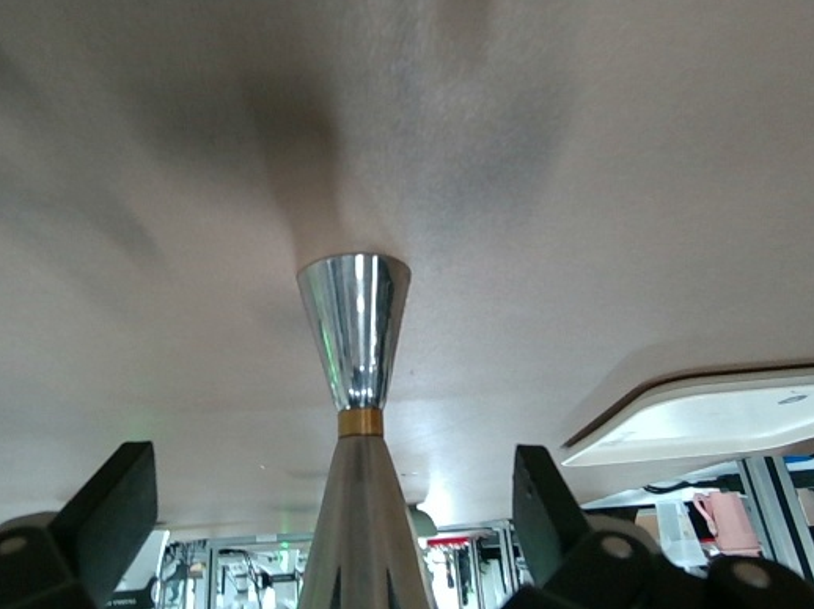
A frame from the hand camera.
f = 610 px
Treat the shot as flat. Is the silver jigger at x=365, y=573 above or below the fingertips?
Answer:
below
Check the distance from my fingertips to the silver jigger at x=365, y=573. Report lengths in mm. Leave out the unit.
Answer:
24
